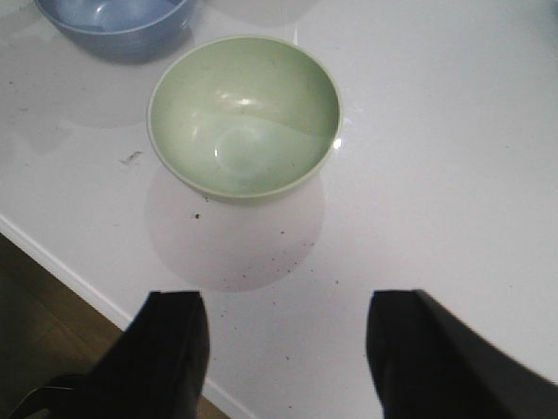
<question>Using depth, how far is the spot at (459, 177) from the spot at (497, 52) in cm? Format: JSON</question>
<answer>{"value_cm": 13.9}</answer>
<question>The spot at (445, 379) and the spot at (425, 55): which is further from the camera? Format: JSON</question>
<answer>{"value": "spot at (425, 55)"}</answer>
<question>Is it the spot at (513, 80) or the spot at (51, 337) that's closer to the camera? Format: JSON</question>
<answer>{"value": "spot at (513, 80)"}</answer>
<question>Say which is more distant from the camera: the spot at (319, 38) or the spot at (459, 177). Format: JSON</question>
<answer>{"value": "spot at (319, 38)"}</answer>
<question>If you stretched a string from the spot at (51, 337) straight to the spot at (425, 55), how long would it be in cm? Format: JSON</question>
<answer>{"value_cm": 98.7}</answer>
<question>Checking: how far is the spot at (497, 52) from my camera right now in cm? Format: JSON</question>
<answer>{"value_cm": 42.1}</answer>
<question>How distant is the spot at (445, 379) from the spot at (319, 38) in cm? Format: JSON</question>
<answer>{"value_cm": 38.8}</answer>
